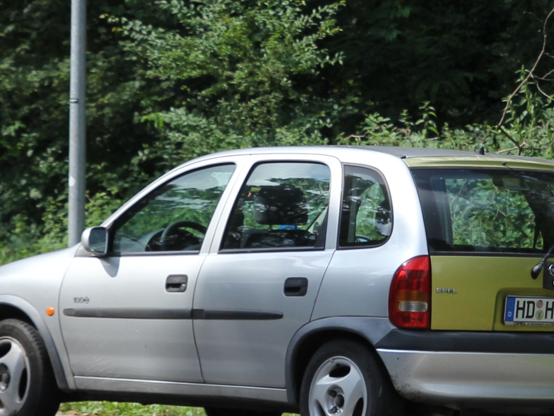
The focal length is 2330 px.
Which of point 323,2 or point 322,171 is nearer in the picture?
point 322,171

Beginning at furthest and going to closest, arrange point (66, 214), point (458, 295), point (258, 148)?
point (66, 214) → point (258, 148) → point (458, 295)

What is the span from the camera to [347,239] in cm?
1198

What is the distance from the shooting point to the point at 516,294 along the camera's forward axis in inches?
454

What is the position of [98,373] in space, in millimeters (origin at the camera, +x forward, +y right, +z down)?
(13903, -1061, 984)

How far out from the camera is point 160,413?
55.2 ft

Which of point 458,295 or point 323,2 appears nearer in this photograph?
point 458,295

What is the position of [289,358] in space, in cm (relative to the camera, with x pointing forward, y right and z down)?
(1210, 6, 78)

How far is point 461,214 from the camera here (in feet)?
38.6

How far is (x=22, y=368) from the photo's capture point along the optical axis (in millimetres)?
14524

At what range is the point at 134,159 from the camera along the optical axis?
35.2 m

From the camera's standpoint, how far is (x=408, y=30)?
35.9 meters

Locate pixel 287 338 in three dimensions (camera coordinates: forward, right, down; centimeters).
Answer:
(1213, 5, 68)

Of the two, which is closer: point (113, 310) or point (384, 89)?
point (113, 310)

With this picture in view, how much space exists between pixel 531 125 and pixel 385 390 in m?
15.5

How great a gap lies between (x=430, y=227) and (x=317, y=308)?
79cm

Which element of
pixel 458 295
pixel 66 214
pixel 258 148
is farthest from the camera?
pixel 66 214

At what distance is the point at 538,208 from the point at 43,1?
24.9 meters

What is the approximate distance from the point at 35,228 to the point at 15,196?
1.33 metres

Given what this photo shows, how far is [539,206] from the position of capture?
12.4 metres

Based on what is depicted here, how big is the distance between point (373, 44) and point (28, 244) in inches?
240

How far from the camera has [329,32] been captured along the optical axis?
29975 millimetres

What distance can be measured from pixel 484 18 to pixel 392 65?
6.83ft
